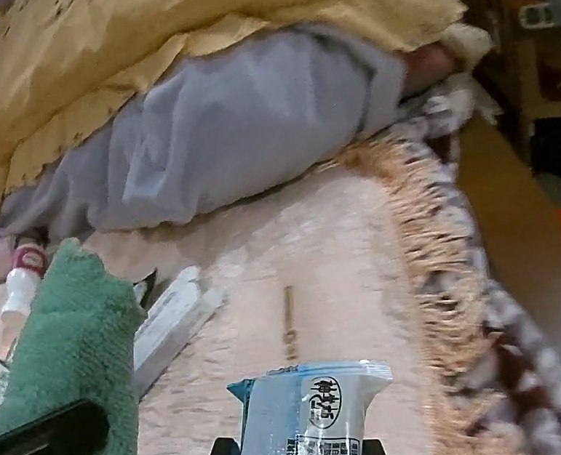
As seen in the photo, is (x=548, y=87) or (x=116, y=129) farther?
(x=548, y=87)

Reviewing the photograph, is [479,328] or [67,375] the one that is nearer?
[67,375]

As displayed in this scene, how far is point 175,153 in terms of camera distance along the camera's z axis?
0.354 metres

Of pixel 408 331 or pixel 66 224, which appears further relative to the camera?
pixel 66 224

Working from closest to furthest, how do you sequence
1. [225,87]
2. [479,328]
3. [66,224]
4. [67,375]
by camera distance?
1. [67,375]
2. [479,328]
3. [225,87]
4. [66,224]

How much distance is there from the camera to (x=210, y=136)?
34.9 centimetres

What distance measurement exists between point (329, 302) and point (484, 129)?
253 millimetres

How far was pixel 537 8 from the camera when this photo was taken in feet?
2.169

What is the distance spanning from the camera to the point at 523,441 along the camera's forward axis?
16.3 cm

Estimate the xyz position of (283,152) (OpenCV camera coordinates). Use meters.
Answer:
(0.002, -0.063, 0.369)

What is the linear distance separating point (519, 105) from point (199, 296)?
0.828 m

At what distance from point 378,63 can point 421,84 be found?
0.080 metres

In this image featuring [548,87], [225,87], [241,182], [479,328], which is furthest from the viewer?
[548,87]

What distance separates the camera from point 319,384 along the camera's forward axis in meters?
0.111

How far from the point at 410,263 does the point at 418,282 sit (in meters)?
0.016

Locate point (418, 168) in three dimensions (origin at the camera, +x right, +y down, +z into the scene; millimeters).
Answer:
(104, -49, 333)

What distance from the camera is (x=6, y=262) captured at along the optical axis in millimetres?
551

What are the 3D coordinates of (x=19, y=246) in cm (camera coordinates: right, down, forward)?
(-36.3, 0.7, 55.5)

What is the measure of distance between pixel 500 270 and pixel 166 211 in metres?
0.264

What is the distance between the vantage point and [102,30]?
38.4 cm

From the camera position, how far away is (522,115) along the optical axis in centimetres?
84.6

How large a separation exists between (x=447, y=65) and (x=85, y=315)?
40.4cm

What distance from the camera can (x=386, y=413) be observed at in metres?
0.209
